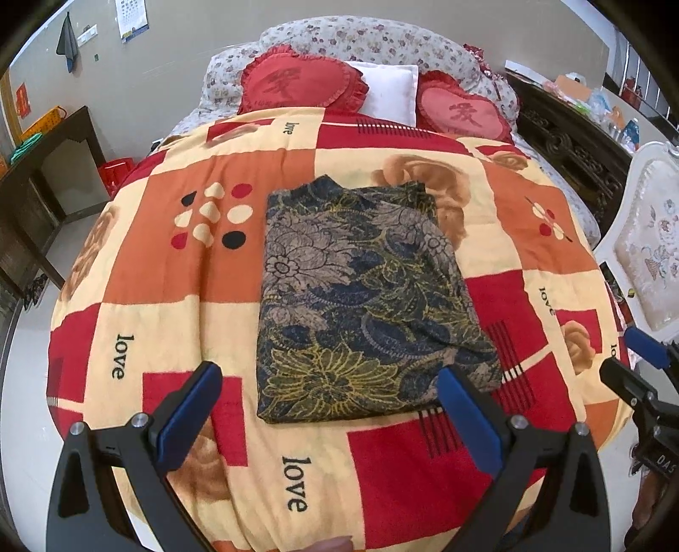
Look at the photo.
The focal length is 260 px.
point 324,323 or the bed at pixel 178,263 in front: point 324,323
point 321,254 z-depth (inches): 11.4
point 333,287 depth (inches): 10.4
deeper of point 282,192 and point 273,460: point 282,192
point 113,247 z-depth (inches): 11.8
true distance point 379,162 to the bed at pixel 178,263 (inches): 12.7
distance camera to point 379,162 (inches): 14.3
